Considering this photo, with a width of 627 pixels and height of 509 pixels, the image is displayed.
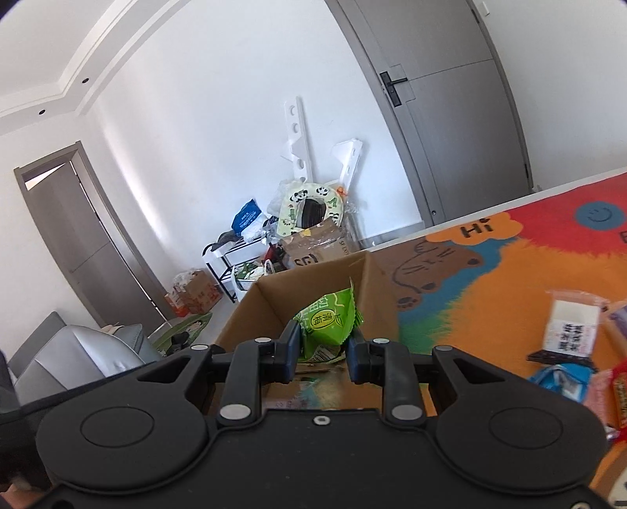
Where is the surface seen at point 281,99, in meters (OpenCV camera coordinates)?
(-0.258, -1.021, 1.667)

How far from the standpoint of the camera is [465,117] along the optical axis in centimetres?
150.7

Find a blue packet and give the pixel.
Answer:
(560, 382)

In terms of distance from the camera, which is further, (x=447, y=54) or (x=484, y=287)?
(x=447, y=54)

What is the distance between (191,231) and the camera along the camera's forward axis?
232.0 cm

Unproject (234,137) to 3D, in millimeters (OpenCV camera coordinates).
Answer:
(-607, -841, 1843)

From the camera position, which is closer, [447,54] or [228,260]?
[447,54]

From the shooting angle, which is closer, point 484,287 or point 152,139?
point 484,287

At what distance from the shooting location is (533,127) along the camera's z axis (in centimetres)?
126.0

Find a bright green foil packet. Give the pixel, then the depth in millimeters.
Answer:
(327, 323), 127 millimeters

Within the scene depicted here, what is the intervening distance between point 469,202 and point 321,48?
4.540 feet

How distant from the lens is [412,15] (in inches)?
48.75

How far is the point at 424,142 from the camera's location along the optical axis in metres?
1.648

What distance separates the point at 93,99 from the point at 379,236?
2.842m

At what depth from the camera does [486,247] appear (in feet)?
1.238

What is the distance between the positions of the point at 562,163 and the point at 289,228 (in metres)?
1.619

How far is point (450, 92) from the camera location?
57.17 inches

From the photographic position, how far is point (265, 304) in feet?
1.195

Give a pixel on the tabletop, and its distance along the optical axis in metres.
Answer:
(508, 281), 0.302 metres

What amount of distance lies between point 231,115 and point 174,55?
0.731 metres

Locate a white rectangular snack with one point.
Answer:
(573, 325)
